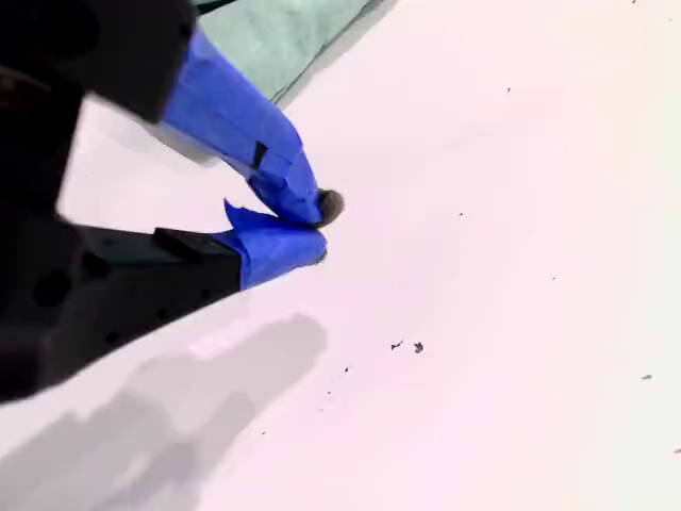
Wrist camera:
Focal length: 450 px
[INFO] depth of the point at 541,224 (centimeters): 18.2
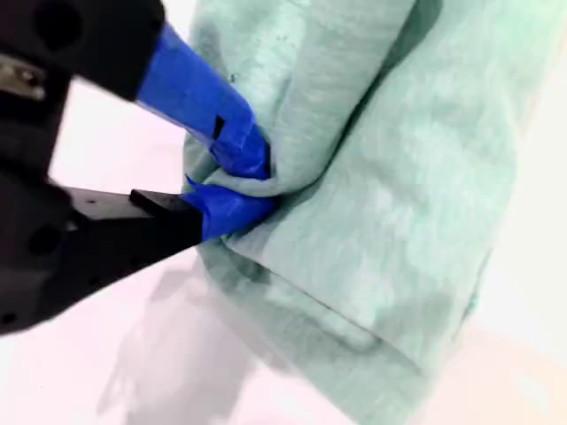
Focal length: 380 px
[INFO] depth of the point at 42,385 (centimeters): 23.8
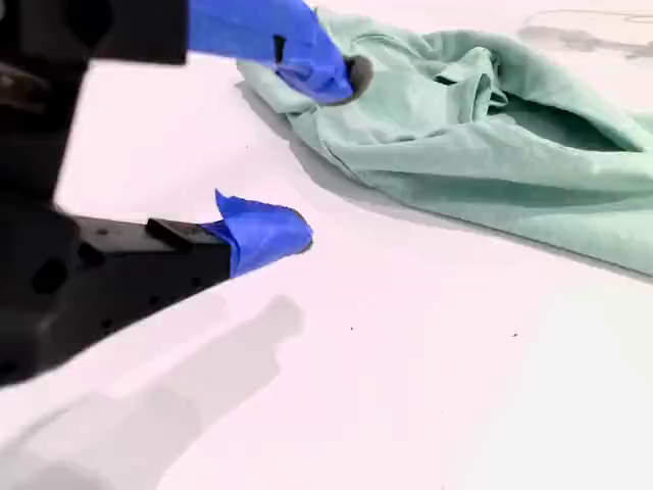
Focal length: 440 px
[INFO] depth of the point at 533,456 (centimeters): 12.0
